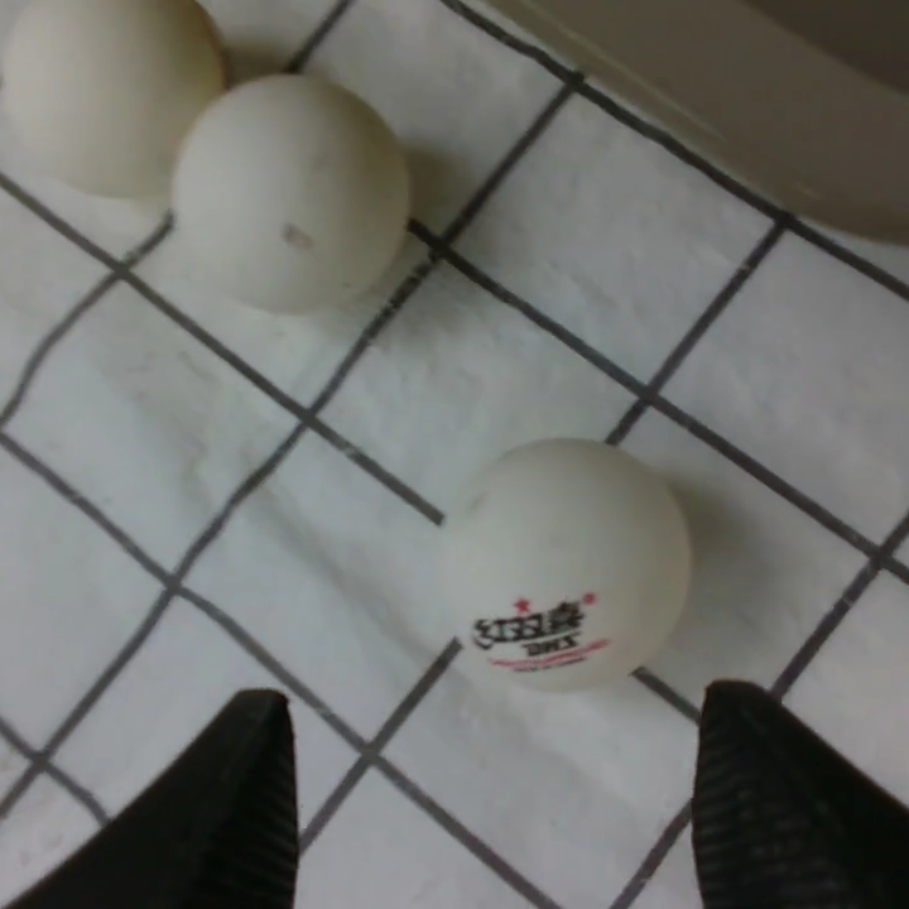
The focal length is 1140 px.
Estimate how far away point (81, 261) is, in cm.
22.5
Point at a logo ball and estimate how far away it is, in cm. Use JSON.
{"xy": [564, 563], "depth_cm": 16.5}
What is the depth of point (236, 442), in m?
0.214
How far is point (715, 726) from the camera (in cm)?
10.5
